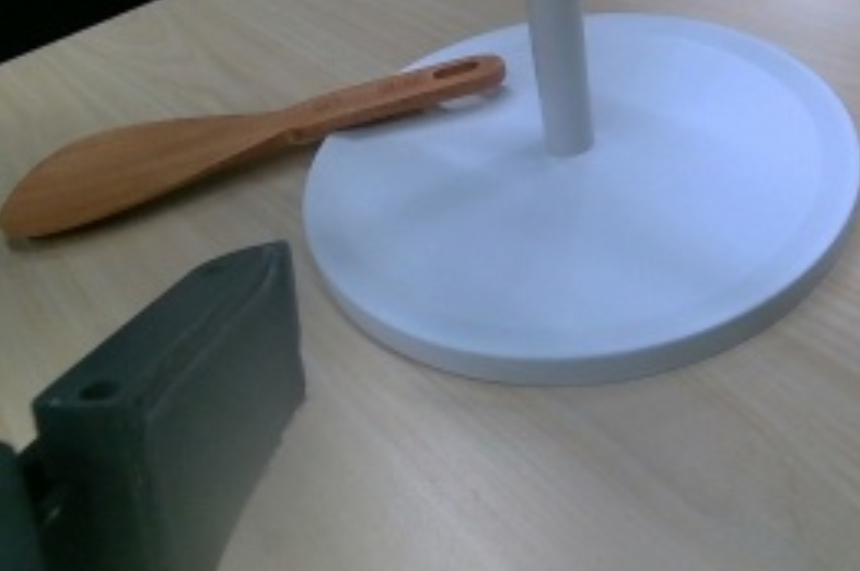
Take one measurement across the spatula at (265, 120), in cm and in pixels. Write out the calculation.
True size: about 19.2 cm
Edge pixels: (0, 209), (429, 66)
Size in pixels = sqrt((429 - 0)^2 + (209 - 66)^2) = 452 px
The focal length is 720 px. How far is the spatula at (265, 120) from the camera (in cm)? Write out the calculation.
Depth = focal length * true size / size in pixels = 720 * 19.2 / 452 = 30.6 cm
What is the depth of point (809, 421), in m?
0.188
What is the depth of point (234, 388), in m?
0.074
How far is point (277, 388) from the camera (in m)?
0.084
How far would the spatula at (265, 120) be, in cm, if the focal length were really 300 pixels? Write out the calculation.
Depth = focal length * true size / size in pixels = 300 * 19.2 / 452 = 12.7 cm
